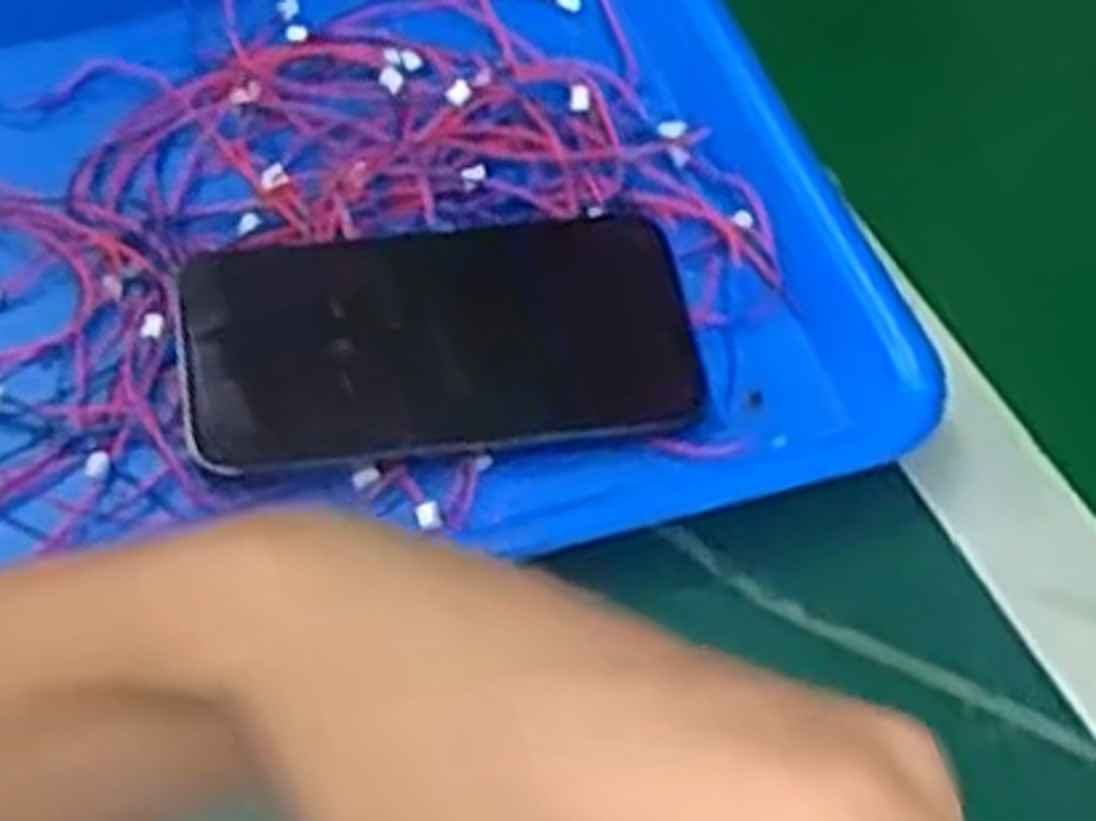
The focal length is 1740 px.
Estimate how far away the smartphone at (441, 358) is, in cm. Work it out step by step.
Edge pixels: (179, 368), (689, 315)
Actual span across the line of sight: about 14.8 cm
Span in pixels = sqrt((689 - 179)^2 + (368 - 315)^2) = 513 px
Depth = focal length * actual span / span in pixels = 1740 * 14.8 / 513 = 50.2 cm
